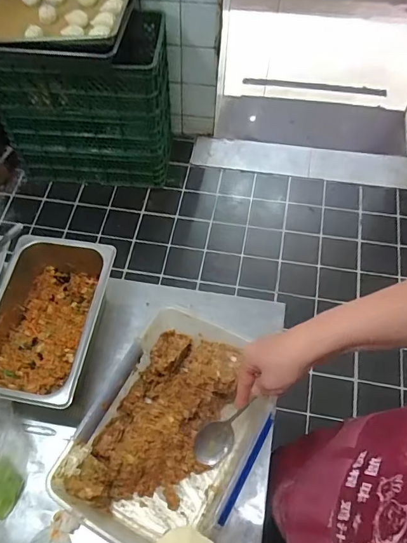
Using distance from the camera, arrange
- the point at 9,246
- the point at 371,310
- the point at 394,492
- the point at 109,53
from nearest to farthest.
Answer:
the point at 394,492 < the point at 371,310 < the point at 9,246 < the point at 109,53

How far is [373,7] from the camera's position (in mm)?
2456

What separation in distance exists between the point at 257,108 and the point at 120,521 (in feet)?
6.474

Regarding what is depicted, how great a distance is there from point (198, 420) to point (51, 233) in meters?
1.242

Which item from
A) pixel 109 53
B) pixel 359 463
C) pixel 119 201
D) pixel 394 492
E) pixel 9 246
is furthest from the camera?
pixel 119 201

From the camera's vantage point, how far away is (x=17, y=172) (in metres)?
1.715

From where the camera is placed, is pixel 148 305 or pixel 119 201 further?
pixel 119 201

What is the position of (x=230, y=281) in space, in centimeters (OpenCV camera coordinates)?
(9.5, 4.6, 155.0)

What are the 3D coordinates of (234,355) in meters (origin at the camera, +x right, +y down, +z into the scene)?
(0.043, 0.120, 0.578)

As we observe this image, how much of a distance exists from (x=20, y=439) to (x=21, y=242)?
0.974 feet

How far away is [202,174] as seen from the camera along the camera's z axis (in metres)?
1.837

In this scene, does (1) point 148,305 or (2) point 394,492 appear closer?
(2) point 394,492

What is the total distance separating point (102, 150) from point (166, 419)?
1.299 m

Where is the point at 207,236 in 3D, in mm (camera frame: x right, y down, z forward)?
(11, -124, 1650)

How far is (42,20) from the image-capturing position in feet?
4.528

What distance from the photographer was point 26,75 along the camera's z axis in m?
1.411

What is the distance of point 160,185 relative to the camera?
1.766 m

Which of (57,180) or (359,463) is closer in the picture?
(359,463)

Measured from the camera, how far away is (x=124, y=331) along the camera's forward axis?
2.189 ft

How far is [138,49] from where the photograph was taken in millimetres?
1594

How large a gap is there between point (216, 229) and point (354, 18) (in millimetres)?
1448

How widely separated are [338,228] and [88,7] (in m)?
1.144

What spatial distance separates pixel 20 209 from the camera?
5.550 ft
